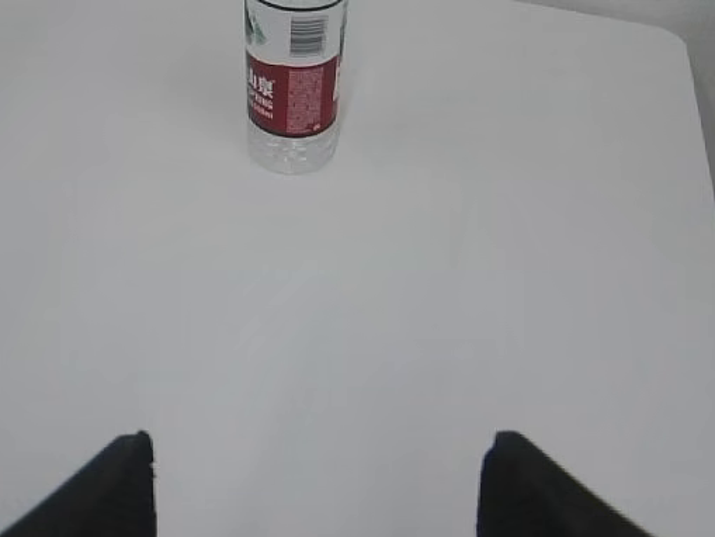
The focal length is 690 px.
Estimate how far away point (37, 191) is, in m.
0.461
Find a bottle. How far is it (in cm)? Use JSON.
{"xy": [294, 35], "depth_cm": 40.2}
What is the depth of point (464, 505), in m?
0.351
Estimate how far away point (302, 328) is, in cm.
41.0
